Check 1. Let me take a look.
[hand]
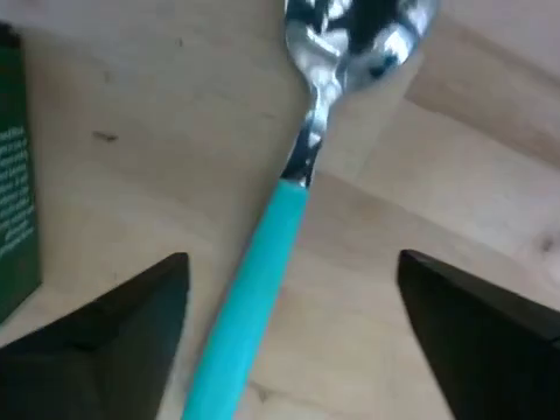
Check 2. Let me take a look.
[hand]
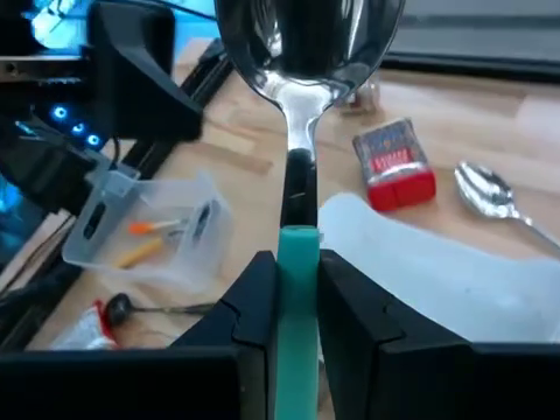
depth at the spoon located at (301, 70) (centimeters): 12.8
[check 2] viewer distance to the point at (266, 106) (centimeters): 58.7
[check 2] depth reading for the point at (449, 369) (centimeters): 4.3
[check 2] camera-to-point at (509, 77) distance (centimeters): 43.2
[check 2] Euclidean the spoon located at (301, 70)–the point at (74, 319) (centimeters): 53.7
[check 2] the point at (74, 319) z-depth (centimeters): 52.6
